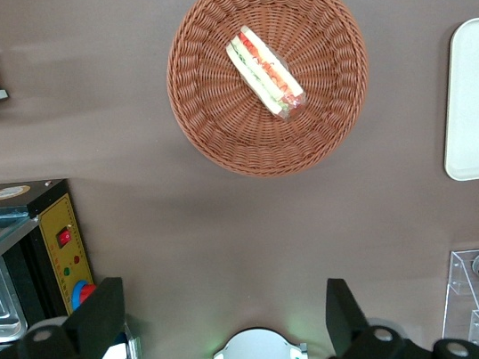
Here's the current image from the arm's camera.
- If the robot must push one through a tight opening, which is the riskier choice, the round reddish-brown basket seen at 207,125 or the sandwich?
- the round reddish-brown basket
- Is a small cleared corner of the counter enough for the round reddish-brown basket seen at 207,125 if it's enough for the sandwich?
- no
